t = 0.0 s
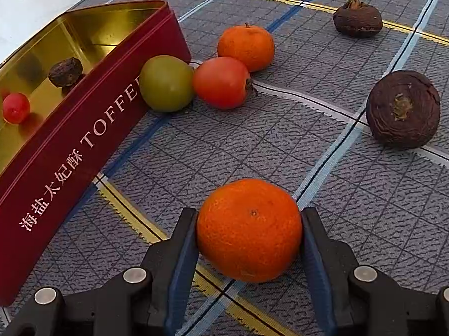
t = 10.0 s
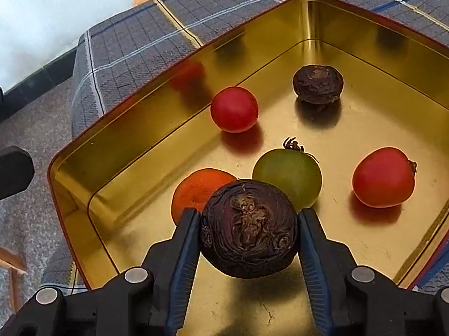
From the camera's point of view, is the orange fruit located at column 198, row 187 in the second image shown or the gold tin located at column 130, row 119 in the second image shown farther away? The gold tin
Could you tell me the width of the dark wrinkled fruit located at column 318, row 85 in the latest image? 35 mm
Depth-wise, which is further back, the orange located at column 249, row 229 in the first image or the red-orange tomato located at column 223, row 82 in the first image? The red-orange tomato
